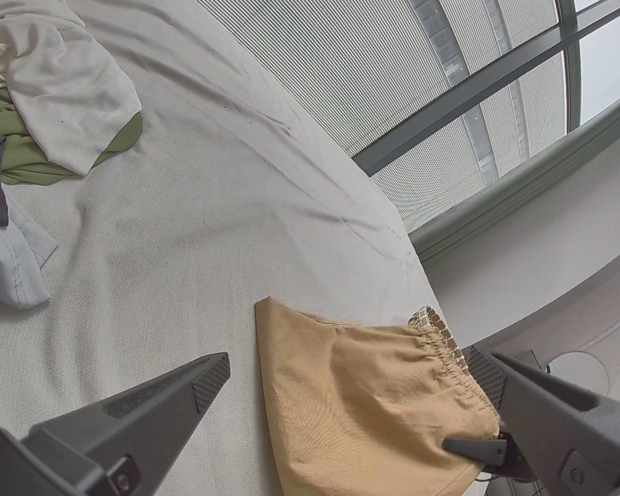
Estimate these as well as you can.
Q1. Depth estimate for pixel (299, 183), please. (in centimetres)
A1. ~54.6 centimetres

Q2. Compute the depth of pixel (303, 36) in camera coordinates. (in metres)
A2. ~0.877 metres

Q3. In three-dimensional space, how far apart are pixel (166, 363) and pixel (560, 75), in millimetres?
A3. ~2213 millimetres

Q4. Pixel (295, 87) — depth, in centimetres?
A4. ~105.2 centimetres

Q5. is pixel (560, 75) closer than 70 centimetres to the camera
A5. no

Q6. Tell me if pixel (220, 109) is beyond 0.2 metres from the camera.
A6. yes

